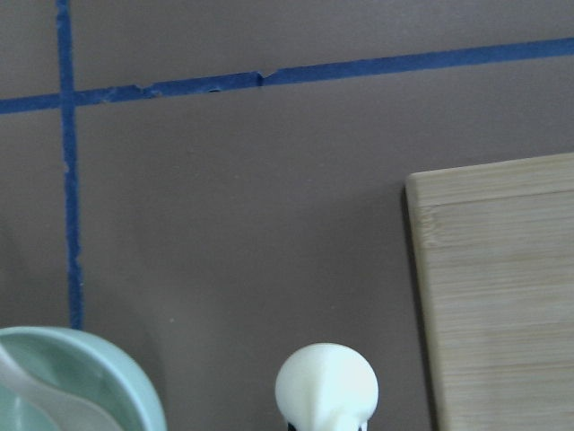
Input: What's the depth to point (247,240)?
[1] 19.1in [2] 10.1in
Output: 2
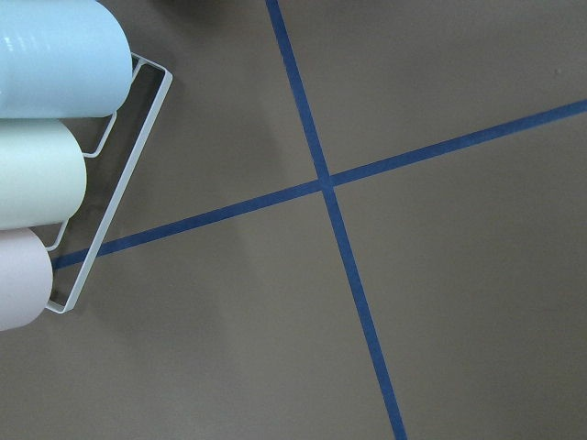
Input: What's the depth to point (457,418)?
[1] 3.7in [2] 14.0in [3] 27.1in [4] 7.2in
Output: 2
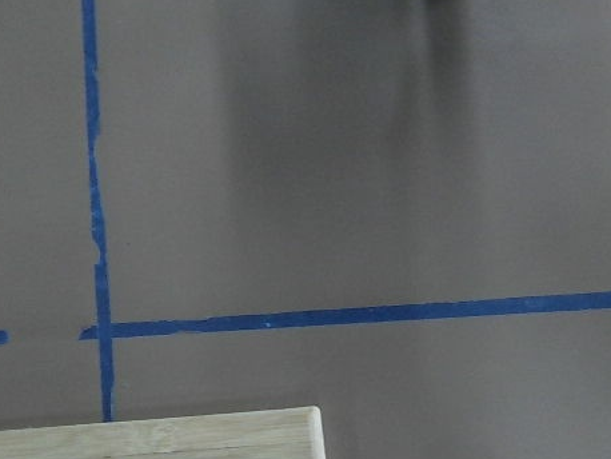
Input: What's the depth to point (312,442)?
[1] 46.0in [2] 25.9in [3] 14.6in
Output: 3
